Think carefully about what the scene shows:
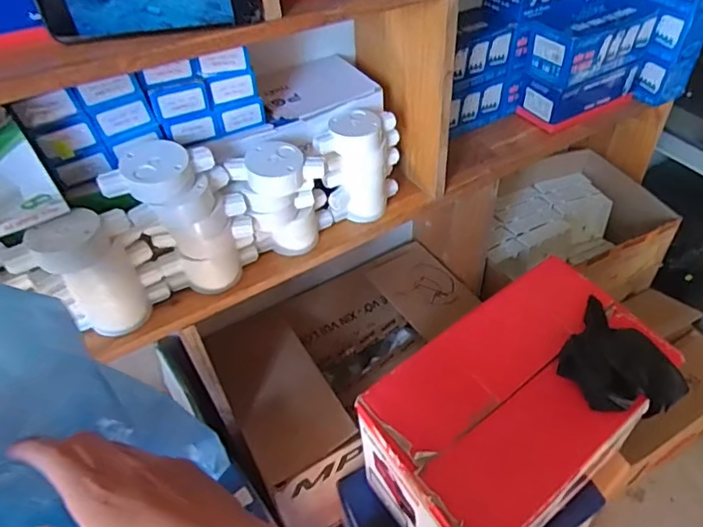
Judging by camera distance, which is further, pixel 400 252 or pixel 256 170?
pixel 400 252

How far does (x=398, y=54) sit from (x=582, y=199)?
0.685 m

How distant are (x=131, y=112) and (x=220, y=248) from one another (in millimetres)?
168

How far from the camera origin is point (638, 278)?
1104 mm

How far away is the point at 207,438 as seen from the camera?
0.501 meters

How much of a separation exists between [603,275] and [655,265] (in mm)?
177

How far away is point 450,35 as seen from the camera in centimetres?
61.4

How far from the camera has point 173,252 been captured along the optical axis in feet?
2.134

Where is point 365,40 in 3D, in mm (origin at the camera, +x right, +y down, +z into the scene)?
(22, -316, 763)

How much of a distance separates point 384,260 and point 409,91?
41.4cm

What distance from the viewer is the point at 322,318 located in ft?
3.340

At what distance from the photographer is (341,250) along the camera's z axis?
2.394 feet

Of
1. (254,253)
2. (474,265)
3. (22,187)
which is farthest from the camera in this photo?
(474,265)

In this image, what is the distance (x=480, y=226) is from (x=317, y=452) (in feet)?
1.486

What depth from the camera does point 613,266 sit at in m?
1.025

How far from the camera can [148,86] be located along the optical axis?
568 millimetres

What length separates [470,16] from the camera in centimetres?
83.4

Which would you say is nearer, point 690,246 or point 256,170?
point 256,170

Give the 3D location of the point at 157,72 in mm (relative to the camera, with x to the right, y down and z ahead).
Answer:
(-193, -194, 574)

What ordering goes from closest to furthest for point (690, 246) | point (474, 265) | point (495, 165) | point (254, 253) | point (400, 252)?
point (254, 253) < point (495, 165) < point (474, 265) < point (400, 252) < point (690, 246)

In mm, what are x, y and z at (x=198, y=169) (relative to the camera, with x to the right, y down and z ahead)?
(-158, -99, 591)

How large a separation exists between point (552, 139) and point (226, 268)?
0.592 meters

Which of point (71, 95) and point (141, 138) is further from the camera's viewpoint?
point (141, 138)
